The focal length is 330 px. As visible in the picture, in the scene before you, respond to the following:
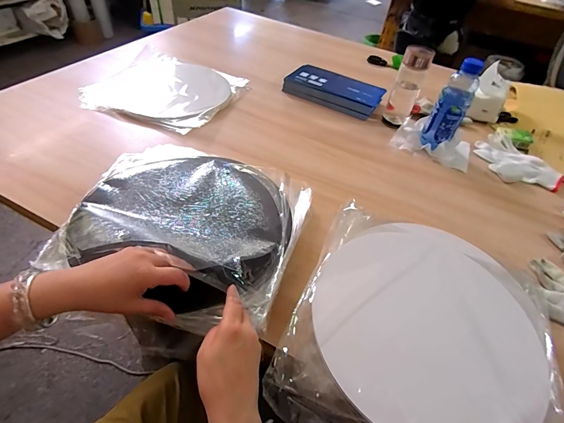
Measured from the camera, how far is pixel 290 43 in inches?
46.07

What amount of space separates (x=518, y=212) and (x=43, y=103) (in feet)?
3.541

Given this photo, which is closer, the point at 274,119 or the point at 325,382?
the point at 325,382

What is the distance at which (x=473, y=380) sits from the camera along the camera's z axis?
0.396 metres

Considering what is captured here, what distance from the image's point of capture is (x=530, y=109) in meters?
0.942

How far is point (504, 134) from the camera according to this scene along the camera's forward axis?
84.2 cm

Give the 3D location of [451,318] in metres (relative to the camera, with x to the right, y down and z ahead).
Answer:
(0.235, 0.149, 0.454)

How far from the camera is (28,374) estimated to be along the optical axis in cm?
105.5

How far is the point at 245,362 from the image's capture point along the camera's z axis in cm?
32.1

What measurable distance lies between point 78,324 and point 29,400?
0.253 meters

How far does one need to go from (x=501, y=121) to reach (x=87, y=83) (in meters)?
1.128

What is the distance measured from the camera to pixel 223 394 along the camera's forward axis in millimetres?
298

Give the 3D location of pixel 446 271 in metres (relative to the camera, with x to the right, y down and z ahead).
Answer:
(0.254, 0.093, 0.503)

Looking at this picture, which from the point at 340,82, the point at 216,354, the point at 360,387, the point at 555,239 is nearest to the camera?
the point at 216,354

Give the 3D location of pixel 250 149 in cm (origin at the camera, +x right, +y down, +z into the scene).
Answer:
(-7.1, -14.1, 74.0)

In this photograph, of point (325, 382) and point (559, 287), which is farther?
point (559, 287)

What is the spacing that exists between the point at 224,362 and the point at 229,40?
3.828ft

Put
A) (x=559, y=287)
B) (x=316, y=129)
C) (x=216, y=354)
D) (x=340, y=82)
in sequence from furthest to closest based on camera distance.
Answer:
(x=340, y=82)
(x=316, y=129)
(x=559, y=287)
(x=216, y=354)

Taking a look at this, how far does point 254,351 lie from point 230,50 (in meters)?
1.074

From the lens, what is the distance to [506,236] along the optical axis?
62.5cm

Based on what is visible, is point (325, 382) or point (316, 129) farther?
point (316, 129)

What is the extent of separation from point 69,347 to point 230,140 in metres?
0.957

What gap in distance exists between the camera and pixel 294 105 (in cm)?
89.9
